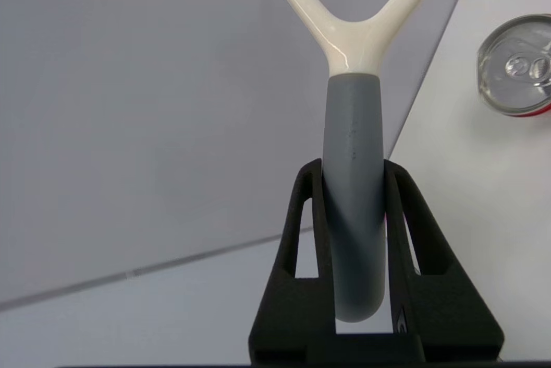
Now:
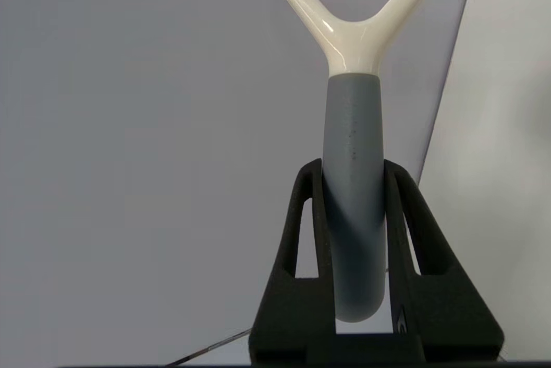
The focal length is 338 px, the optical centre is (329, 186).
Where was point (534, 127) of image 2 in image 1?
[475, 125]
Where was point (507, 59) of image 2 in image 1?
[468, 75]
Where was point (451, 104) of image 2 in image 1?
[425, 98]
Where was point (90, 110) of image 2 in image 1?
[181, 62]
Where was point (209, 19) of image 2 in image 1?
[271, 11]
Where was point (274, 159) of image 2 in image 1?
[293, 117]
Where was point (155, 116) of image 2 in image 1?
[221, 73]
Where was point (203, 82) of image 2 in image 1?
[258, 54]
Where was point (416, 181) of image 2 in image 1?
[391, 150]
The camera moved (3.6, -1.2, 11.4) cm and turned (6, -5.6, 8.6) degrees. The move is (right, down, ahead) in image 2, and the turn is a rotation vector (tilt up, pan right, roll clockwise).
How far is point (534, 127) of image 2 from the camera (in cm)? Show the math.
Same point in image 1: (475, 125)
Lens distortion: small
With the camera's turn undone = (475, 125) rotated by (-6, 5.6, -8.6) degrees = (504, 135)
Shift in x = 504 - 534 = -30 px
Pixels from centre = 504 - 329 = 175 px
Depth = (focal length · move right - pixels from centre · move ahead) / shift = (338 · 3.6 - 175 · 11.4) / (-30) = (1216.8 - 1995) / (-30) = -778.2 / (-30) = 25.9 cm
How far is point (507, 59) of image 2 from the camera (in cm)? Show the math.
Same point in image 1: (468, 75)
Lens distortion: small
With the camera's turn undone = (468, 75) rotated by (-6, 5.6, -8.6) degrees = (487, 87)
Shift in y = 87 - 59 = 28 px
Pixels from centre = 87 - 186 = -99 px
Depth = (focal length · move down - pixels from centre · move ahead) / shift = (338 · (-1.2) - (-99) · 11.4) / 28 = (-405.6 - (-1128.6)) / 28 = 723 / 28 = 25.8 cm
